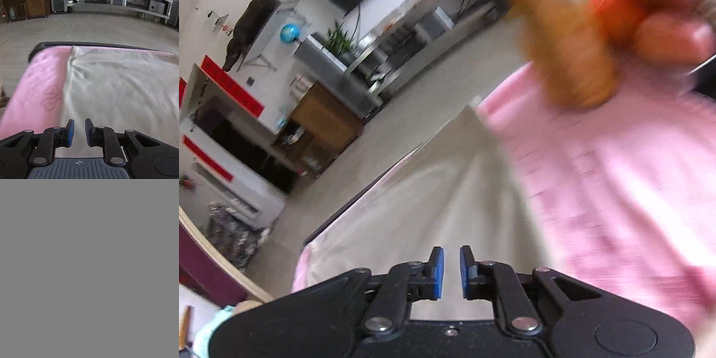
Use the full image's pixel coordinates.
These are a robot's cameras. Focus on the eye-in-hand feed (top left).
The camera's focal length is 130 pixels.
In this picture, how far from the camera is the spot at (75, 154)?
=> It's 15.6 cm away.
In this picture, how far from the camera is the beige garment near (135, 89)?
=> It's 24.0 cm away.
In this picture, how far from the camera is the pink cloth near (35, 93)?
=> It's 22.8 cm away.
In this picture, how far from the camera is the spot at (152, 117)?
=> It's 20.0 cm away.
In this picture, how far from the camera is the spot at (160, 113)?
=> It's 20.5 cm away.
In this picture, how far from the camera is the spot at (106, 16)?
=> It's 178.2 cm away.
